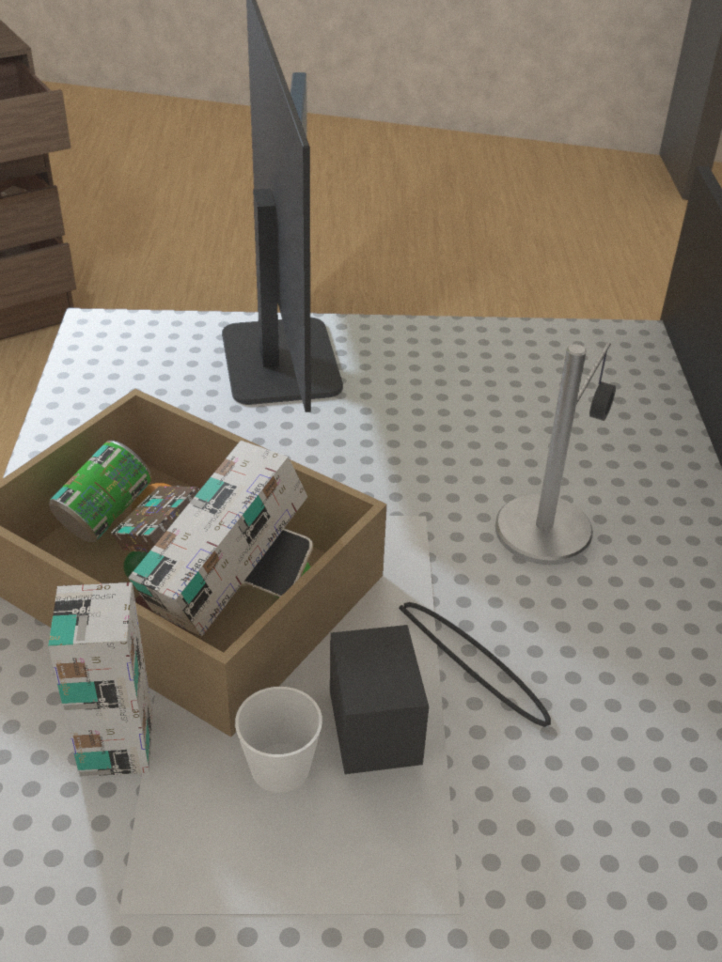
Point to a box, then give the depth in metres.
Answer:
[102, 678], 1.035 metres

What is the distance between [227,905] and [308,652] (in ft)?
1.037

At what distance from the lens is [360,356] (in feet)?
5.721

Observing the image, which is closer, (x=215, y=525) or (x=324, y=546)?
(x=215, y=525)

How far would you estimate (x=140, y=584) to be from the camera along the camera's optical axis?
3.812 ft

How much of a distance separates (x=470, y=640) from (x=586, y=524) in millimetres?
258

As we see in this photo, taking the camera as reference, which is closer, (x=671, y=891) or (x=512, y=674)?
(x=671, y=891)

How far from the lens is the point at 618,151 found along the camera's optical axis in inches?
158.94

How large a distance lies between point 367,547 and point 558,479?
0.868ft

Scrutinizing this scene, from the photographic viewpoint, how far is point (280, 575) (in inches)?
49.02

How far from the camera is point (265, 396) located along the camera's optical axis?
163.7 cm

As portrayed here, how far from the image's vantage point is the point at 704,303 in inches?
64.41

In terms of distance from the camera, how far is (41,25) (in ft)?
14.028

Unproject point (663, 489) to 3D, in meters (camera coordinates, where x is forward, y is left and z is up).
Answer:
(1.511, -0.418, -0.012)

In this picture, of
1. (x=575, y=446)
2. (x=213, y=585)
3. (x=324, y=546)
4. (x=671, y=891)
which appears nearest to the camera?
(x=671, y=891)

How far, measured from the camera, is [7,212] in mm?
2682

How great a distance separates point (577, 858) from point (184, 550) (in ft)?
1.676

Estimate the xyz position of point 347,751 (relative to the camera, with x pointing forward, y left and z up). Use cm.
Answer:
(111.6, 1.4, -27.6)
